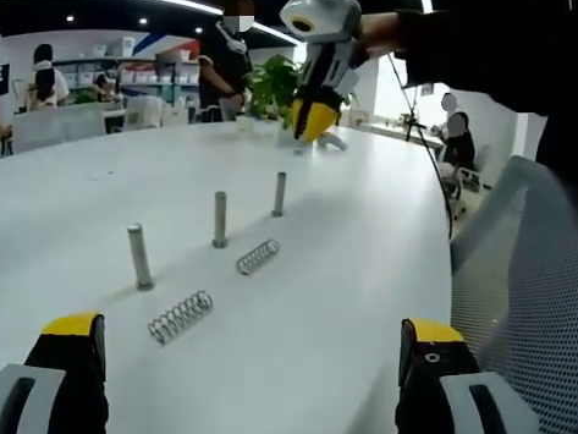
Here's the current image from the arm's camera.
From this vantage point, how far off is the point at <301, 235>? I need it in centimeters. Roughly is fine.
31 centimeters

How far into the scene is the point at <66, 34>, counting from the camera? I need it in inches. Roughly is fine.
88 inches

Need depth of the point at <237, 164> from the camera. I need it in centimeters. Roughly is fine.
58 centimeters

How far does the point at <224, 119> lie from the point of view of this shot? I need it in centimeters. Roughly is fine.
143 centimeters

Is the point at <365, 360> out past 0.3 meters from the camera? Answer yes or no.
no

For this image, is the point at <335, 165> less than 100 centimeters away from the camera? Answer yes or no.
yes

